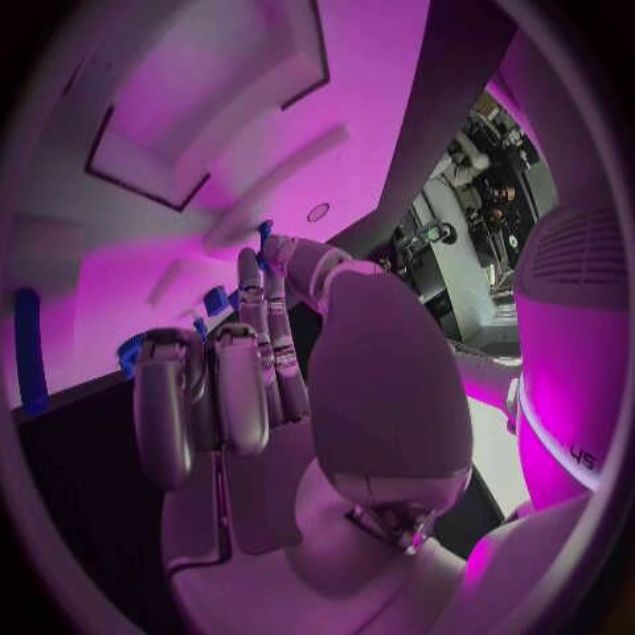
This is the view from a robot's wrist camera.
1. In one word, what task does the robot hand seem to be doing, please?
Grasping
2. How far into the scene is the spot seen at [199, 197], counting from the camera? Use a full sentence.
The camera sees the spot seen at [199, 197] at a depth of 7.1 cm.
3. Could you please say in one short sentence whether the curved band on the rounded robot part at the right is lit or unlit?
The band is lit.
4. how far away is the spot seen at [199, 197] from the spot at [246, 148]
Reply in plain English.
Straight-line distance, the spot at [246, 148] to the spot seen at [199, 197]: 3.1 cm.
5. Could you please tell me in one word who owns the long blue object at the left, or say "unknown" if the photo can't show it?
Unknown
